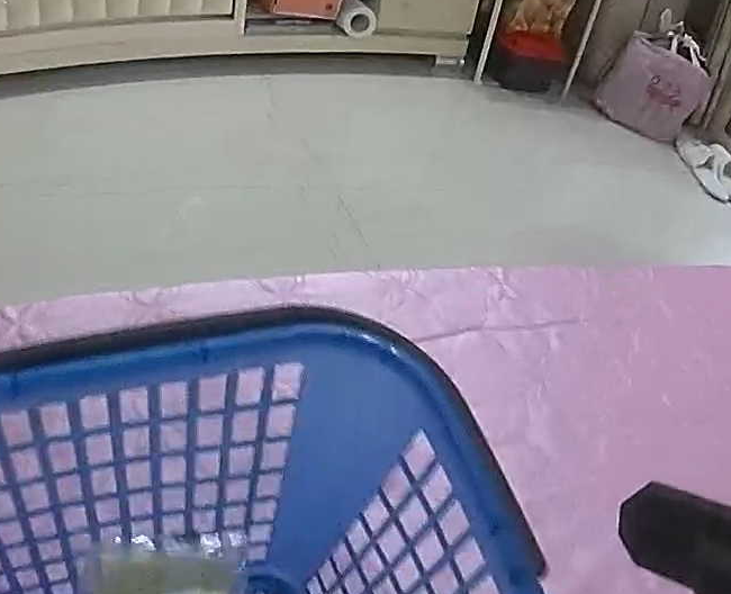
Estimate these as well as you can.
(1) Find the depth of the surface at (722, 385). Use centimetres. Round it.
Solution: Depth: 43cm.
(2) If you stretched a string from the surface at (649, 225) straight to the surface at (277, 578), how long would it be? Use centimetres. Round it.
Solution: 137cm
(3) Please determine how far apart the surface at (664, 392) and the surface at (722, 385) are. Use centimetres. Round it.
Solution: Looks like 6cm.
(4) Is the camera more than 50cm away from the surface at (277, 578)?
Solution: nope
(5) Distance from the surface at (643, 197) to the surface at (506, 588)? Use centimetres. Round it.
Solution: Straight line: 152cm.
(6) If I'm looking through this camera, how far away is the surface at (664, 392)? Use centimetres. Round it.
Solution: Its depth is about 40cm.
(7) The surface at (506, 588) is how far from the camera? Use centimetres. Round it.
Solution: Looks like 16cm.
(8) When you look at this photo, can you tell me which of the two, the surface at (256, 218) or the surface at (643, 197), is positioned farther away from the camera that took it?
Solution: The surface at (643, 197) is further.
